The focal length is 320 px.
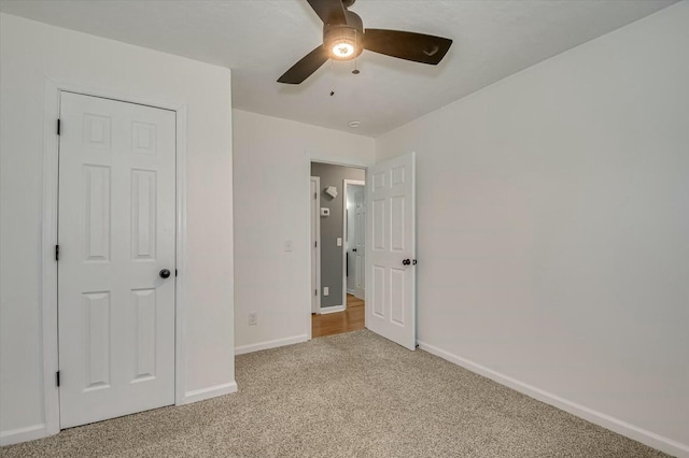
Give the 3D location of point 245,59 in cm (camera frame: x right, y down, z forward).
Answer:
(-71, -122, 228)

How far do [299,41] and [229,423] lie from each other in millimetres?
2490

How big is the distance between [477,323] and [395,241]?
1154 millimetres

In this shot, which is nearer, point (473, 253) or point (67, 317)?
point (67, 317)

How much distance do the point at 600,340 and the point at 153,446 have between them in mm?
2756

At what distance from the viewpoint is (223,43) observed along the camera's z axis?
2.08m

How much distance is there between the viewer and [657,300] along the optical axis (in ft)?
5.86

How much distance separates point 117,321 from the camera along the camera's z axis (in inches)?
81.4

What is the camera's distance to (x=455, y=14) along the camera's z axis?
70.1 inches

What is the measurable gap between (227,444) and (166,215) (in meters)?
1.50

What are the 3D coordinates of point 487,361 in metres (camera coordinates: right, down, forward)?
(1.21, 1.13, 2.70)

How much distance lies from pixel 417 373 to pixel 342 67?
2.56 metres

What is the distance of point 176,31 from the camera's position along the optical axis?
6.44 feet

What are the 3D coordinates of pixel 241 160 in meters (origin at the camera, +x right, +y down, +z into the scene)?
(-1.05, -0.70, 3.24)

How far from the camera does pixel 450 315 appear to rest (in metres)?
3.04

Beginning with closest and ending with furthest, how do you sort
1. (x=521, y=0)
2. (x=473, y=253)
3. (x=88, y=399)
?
(x=521, y=0) → (x=88, y=399) → (x=473, y=253)

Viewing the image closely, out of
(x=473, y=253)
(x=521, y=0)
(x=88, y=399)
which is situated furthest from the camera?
(x=473, y=253)

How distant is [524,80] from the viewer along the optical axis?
2410 mm

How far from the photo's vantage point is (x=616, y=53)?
194cm

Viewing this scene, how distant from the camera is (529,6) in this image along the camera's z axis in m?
1.72

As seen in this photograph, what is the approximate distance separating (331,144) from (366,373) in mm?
2508

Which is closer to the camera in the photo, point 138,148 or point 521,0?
point 521,0
